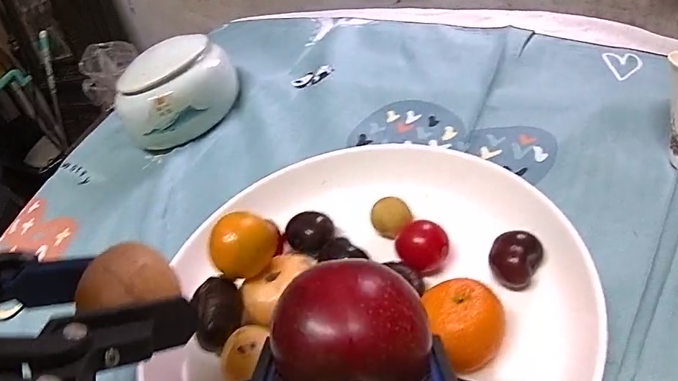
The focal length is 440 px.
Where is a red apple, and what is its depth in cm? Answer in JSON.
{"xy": [351, 340], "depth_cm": 9.5}
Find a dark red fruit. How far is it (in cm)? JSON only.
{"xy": [423, 243], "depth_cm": 24.3}
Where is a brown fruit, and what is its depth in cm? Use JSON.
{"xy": [128, 275], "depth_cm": 13.3}
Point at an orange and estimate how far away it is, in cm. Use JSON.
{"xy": [467, 314], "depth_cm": 19.4}
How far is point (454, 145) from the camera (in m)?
0.336
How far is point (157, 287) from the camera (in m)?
0.136
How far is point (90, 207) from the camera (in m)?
0.388
